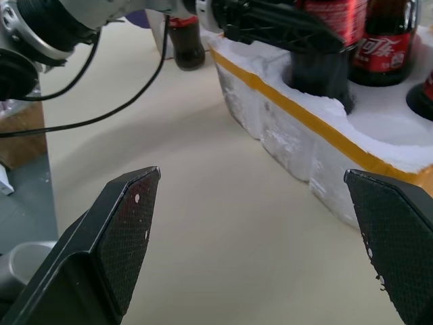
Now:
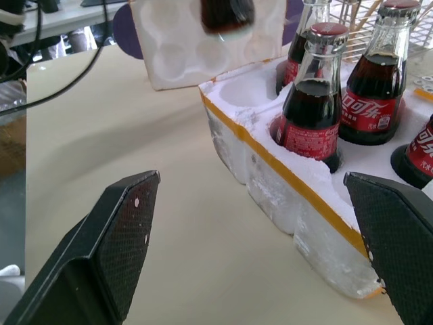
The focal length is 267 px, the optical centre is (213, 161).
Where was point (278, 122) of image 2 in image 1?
[289, 68]
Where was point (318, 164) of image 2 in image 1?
[332, 101]
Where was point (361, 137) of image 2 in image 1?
[374, 79]
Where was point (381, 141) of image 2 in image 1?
[396, 81]
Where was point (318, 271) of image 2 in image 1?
[335, 211]
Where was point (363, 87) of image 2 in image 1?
[375, 24]
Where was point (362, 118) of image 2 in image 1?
[375, 58]
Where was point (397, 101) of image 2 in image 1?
[411, 37]
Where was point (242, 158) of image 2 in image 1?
[255, 109]
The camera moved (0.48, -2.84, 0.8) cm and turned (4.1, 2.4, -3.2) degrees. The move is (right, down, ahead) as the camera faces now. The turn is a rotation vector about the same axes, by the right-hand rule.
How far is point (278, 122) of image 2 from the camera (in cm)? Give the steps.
Same point in image 1: (289, 68)
Lens distortion: small
Without the rotation = (289, 68) rotated by (-4.1, -2.4, 3.2) degrees = (280, 94)
Disparity in y = 94 - 122 = -28 px
Pixels from centre = 94 - 161 = -67 px
Depth = (focal length · move down - pixels from centre · move ahead) / disparity = (267 · (-2.84) - (-67) · 0.8) / (-28) = (-758.28 - (-53.6)) / (-28) = -704.68 / (-28) = 25.2 cm
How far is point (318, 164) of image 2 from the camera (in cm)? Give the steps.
Same point in image 1: (332, 101)
Lens distortion: small
Without the rotation = (332, 101) rotated by (-4.1, -2.4, 3.2) degrees = (320, 128)
Disparity in y = 128 - 164 = -36 px
Pixels from centre = 128 - 161 = -33 px
Depth = (focal length · move down - pixels from centre · move ahead) / disparity = (267 · (-2.84) - (-33) · 0.8) / (-36) = (-758.28 - (-26.4)) / (-36) = -731.88 / (-36) = 20.3 cm
